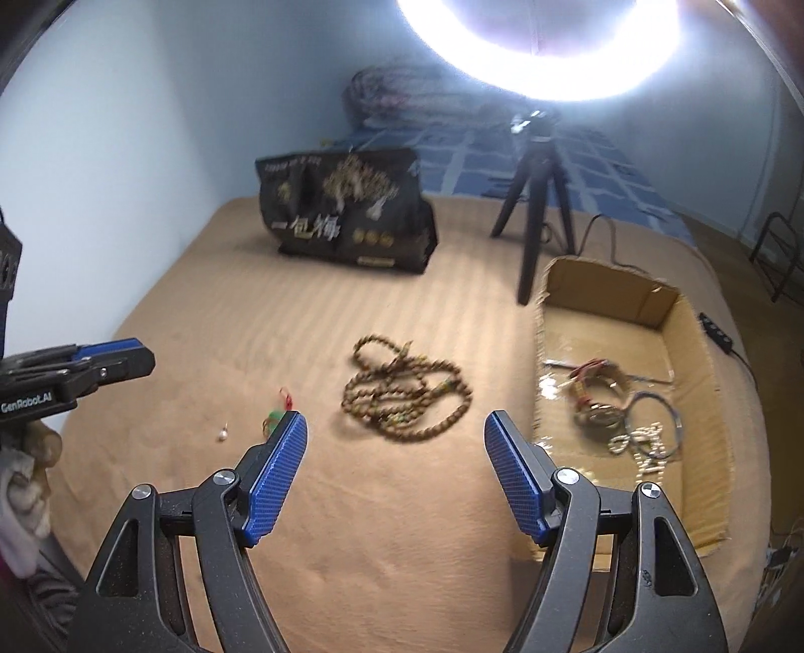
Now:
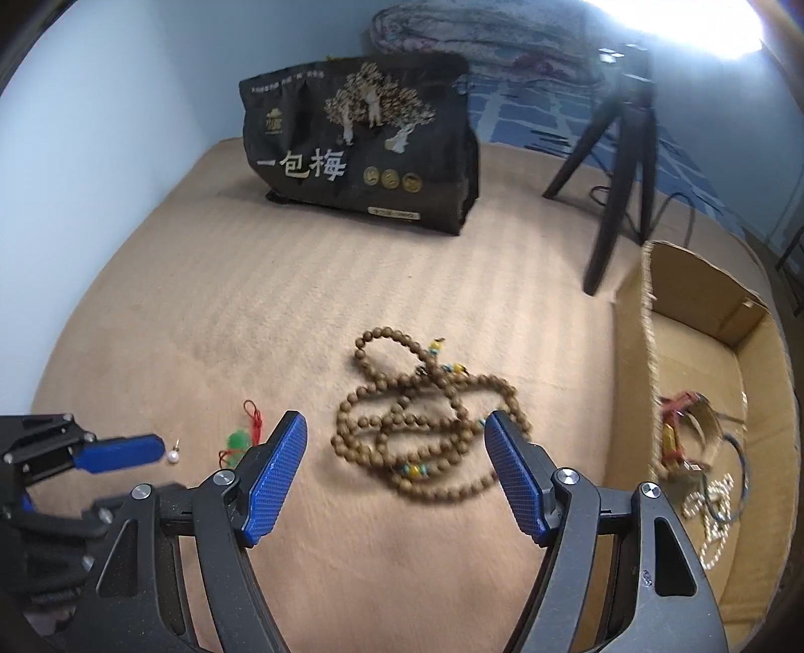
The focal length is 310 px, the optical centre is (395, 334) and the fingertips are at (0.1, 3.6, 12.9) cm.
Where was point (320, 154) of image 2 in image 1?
[321, 219]
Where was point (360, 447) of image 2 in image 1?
[359, 410]
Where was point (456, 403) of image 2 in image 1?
[419, 376]
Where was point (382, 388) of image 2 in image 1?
[372, 373]
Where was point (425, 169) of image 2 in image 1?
[394, 229]
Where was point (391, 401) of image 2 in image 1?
[379, 381]
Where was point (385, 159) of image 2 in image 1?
[367, 224]
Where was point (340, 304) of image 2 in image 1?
[342, 326]
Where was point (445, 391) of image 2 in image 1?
[413, 372]
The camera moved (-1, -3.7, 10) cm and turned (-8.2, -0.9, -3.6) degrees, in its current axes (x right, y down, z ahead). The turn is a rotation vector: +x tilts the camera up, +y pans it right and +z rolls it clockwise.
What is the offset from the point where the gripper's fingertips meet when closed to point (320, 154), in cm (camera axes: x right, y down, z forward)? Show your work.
Same point in image 1: (321, 219)
Lens distortion: too large to triangulate
Depth by eye: about 24.2 cm
Right of the camera: about -6.9 cm
Down from the camera: about -16.4 cm
From the fingertips = (right, down, depth) - fingertips = (-6.9, -16.4, 24.2) - (0.1, 3.6, 12.9) = (-7.0, -20.0, 11.3) cm
Between the fingers? no
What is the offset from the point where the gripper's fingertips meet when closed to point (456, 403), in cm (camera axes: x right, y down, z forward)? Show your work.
Same point in image 1: (419, 376)
Lens distortion: small
With the camera's turn undone = (419, 376) rotated by (8.2, 0.9, 3.6) degrees = (422, 333)
Shift in y = 333 - 403 = -70 px
Pixels from centre = 333 - 334 = -1 px
Depth = (focal length * move down - pixels from centre * move ahead) / shift = (310 * (-3.7) - (-1) * 10) / (-70) = (-1147 - (-10)) / (-70) = -1137 / (-70) = 16.2 cm
Right of the camera = (x - centre x) * depth / focal length = (456 - 395) * 16.2 / 310 = 3.2 cm
Down from the camera = (y - centre y) * depth / focal length = (403 - 334) * 16.2 / 310 = 3.6 cm
From the fingertips = (right, down, depth) - fingertips = (3.2, 3.6, 16.2) - (0.1, 3.6, 12.9) = (3.1, 0.0, 3.3) cm
Between the fingers? no
